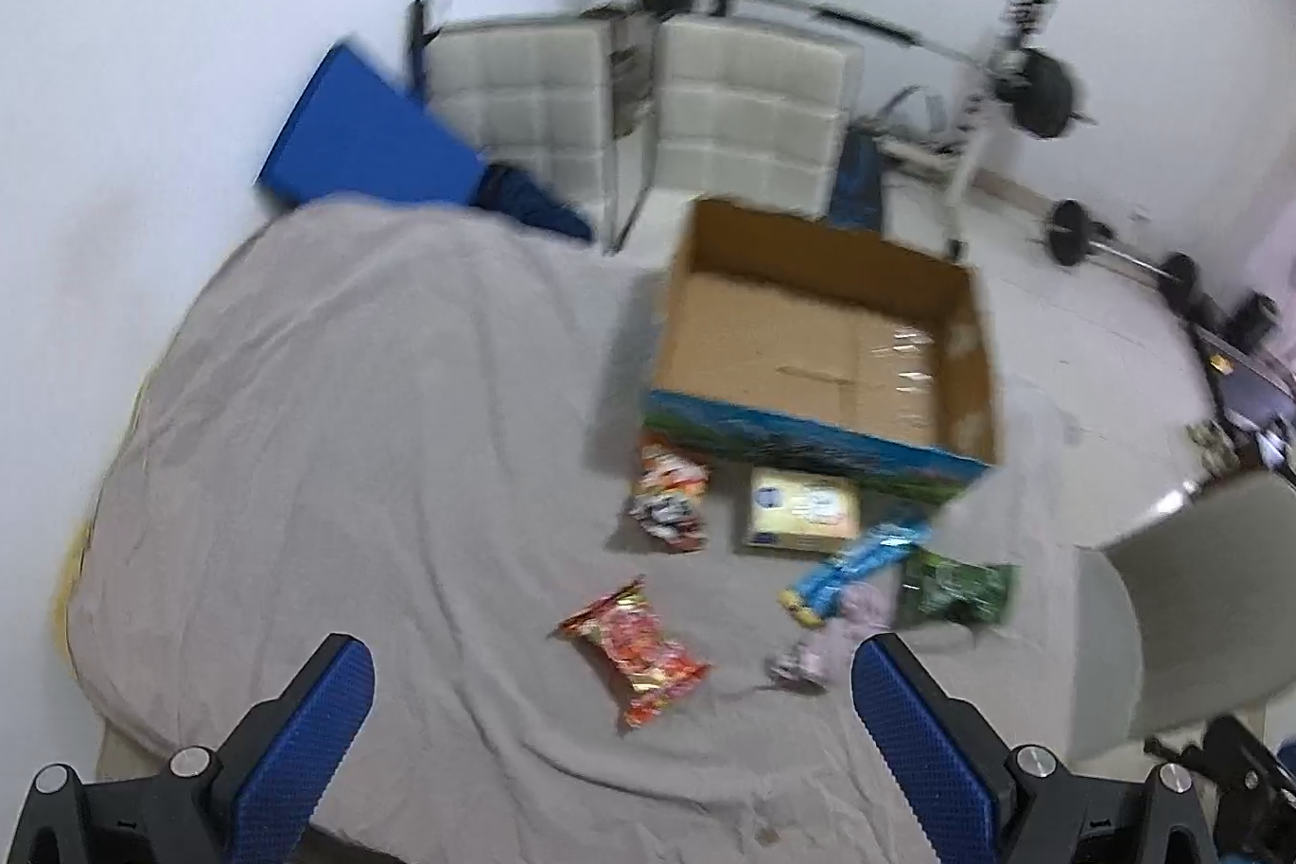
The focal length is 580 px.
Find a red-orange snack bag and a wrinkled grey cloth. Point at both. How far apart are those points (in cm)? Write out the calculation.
Red-orange snack bag: pixel (637, 657), depth ~ 47.9 cm
Wrinkled grey cloth: pixel (381, 430), depth ~ 58.3 cm
Offset across the image ~ 33.3 cm
Depth offset = 58.3 - 47.9 = 10.4 cm
Distance = sqrt(offset across the image**2 + depth offset**2) = sqrt(33.3**2 + 10.4**2) = 34.9 cm
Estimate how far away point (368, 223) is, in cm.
71.4
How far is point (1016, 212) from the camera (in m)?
1.86
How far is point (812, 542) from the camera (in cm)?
50.6
